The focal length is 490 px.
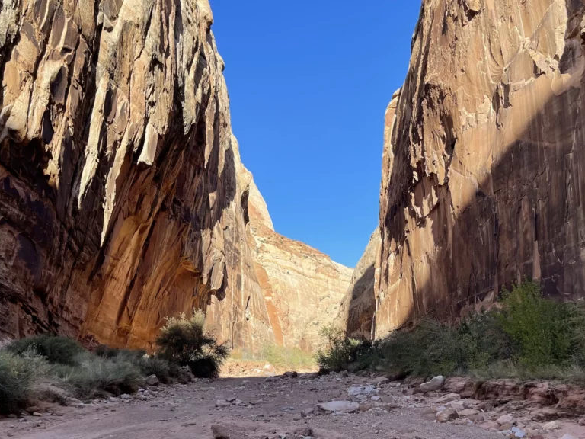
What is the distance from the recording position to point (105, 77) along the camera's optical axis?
18.1 metres

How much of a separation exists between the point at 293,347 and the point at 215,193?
76.7ft

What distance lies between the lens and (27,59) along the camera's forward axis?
1412 cm

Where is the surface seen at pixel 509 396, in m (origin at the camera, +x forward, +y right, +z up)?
(7.98, 3.59, -2.92)

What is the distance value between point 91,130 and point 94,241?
13.3 feet

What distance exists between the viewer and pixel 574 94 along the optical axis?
1283 cm

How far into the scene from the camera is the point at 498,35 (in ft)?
60.4

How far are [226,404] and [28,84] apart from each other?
34.3ft

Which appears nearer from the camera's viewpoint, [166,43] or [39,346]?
[39,346]

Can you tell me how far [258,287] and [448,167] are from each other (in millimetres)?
31173

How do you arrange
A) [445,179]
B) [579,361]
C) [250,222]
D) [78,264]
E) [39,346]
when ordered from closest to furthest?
1. [579,361]
2. [39,346]
3. [78,264]
4. [445,179]
5. [250,222]

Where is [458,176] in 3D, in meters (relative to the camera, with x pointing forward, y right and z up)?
(20.60, 7.06, 1.82)

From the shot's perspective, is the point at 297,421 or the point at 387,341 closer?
the point at 297,421

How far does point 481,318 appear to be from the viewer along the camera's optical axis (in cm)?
1445

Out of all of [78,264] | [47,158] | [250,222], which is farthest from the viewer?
[250,222]

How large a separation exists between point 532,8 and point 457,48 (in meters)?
5.61

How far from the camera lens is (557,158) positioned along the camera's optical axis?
1324 centimetres

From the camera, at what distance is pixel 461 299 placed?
1924 cm

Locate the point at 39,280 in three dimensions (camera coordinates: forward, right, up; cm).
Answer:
(1472, -732, -176)

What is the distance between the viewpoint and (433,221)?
24156 mm

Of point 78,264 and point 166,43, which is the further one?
point 166,43

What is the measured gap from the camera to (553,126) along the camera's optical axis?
1366 centimetres

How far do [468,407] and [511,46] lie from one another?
46.6ft
